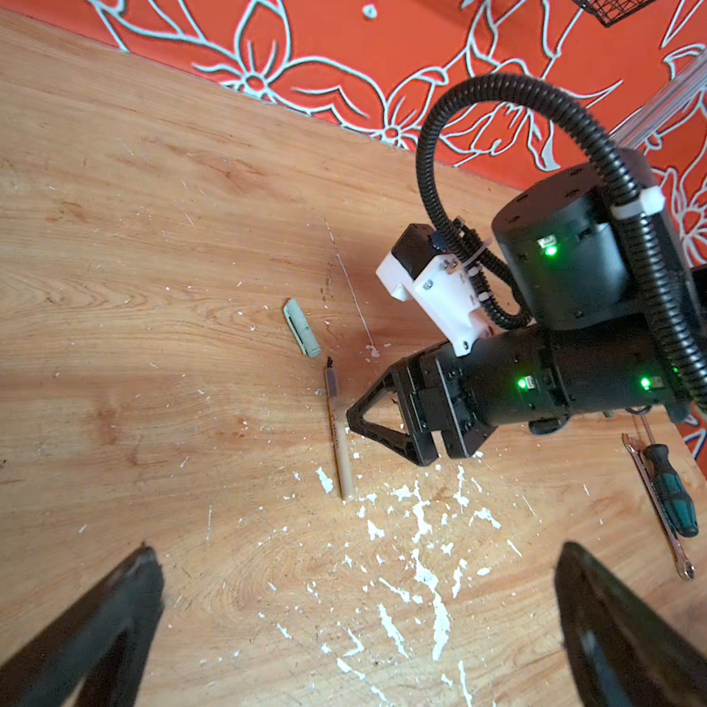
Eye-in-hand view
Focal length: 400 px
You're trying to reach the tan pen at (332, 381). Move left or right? left
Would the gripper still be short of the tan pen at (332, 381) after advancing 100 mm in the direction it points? yes
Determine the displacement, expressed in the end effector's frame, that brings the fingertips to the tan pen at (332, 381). left 14 mm, then down 113 mm, then forward 258 mm
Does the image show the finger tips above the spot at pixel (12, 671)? yes
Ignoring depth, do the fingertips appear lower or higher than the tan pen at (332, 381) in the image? lower
